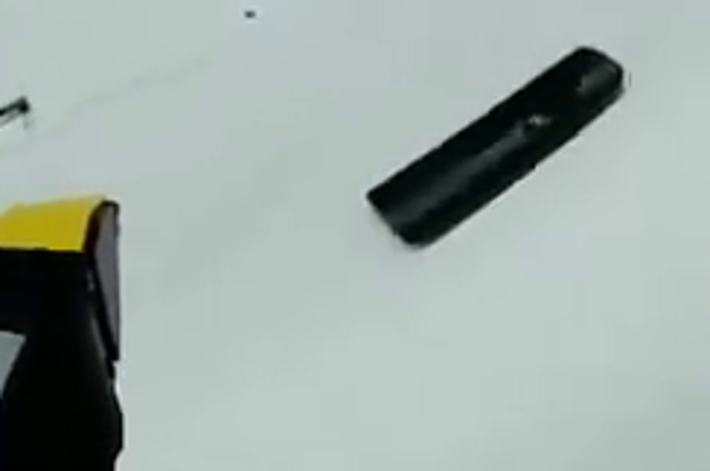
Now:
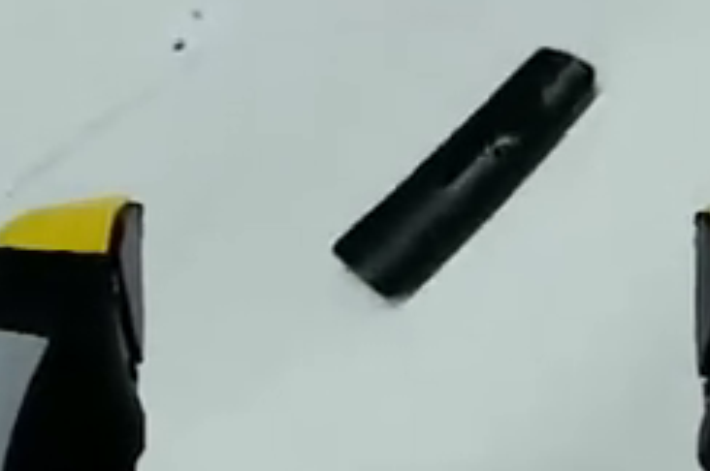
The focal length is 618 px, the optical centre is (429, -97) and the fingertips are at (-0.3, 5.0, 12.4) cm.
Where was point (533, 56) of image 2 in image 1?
[572, 53]
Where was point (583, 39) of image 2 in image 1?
[617, 42]
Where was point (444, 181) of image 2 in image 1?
[478, 149]
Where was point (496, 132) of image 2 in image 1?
[529, 112]
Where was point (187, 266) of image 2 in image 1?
[226, 203]
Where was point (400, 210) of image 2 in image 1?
[433, 169]
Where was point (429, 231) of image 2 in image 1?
[458, 189]
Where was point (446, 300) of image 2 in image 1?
[469, 252]
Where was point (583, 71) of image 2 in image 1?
[614, 71]
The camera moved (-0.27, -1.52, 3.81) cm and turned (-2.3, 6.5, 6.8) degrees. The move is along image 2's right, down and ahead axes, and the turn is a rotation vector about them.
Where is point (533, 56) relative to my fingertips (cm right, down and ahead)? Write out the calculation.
In image 1: (572, 53)
Lens distortion: small
Without the rotation = (572, 53) rotated by (2.3, -6.5, -6.8) degrees = (514, 11)
Shift in y = 11 - 56 = -45 px
Pixels from centre = 11 - (-97) = 108 px
Depth = (focal length × move down - pixels from centre × move ahead) / shift = (618 × (-1.52) - 108 × 3.81) / (-45) = (-939.36 - 411.48) / (-45) = -1350.84 / (-45) = 30.0 cm
Right of the camera ≈ 5.3 cm
Down from the camera ≈ 7.7 cm
From the fingertips = (right, down, depth) - fingertips = (5.3, 7.7, 30.0) - (-0.3, 5.0, 12.4) = (5.6, 2.7, 17.6) cm
Is that point where the fingertips would close? no
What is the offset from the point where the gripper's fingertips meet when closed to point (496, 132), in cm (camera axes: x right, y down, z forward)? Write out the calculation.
In image 1: (529, 112)
Lens distortion: small
Without the rotation = (529, 112) rotated by (2.3, -6.5, -6.8) degrees = (479, 73)
Shift in y = 73 - 132 = -59 px
Pixels from centre = 73 - (-97) = 170 px
Depth = (focal length × move down - pixels from centre × move ahead) / shift = (618 × (-1.52) - 170 × 3.81) / (-59) = (-939.36 - 647.7) / (-59) = -1587.06 / (-59) = 26.9 cm
Right of the camera ≈ 3.1 cm
Down from the camera ≈ 10.5 cm
From the fingertips = (right, down, depth) - fingertips = (3.1, 10.5, 26.9) - (-0.3, 5.0, 12.4) = (3.4, 5.5, 14.5) cm
Is that point where the fingertips would close? no
